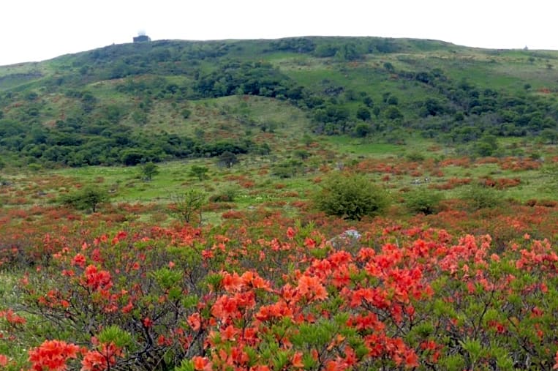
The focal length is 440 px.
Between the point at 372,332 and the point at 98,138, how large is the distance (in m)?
70.8

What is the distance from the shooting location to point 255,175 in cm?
3816

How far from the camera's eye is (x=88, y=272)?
3678 mm

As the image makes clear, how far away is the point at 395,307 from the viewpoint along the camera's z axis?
2809 mm

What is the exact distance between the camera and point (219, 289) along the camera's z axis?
2900 mm

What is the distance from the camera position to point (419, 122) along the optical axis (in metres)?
72.9

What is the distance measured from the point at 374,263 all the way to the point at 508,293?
36.6 inches

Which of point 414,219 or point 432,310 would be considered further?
point 414,219

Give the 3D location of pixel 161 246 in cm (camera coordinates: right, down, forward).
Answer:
(-142, 74, 532)

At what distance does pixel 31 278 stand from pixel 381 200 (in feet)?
47.5

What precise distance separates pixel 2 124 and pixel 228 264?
84521mm

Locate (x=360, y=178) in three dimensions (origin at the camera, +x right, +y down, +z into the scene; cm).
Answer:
(368, -33, 2028)

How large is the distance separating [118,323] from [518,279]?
134 inches

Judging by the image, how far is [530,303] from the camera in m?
3.18

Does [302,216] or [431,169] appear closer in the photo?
[302,216]

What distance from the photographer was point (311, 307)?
2.80 m

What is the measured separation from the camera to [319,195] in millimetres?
19955

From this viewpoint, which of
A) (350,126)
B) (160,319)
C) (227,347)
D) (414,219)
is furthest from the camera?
(350,126)

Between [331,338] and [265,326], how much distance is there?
519 mm

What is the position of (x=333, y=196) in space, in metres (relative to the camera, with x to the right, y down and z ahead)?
(2.34, 0.47, 19.03)

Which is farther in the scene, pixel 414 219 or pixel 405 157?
pixel 405 157

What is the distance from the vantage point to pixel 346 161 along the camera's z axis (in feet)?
144

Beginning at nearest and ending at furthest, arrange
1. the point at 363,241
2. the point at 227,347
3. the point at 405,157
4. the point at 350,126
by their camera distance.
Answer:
the point at 227,347 → the point at 363,241 → the point at 405,157 → the point at 350,126
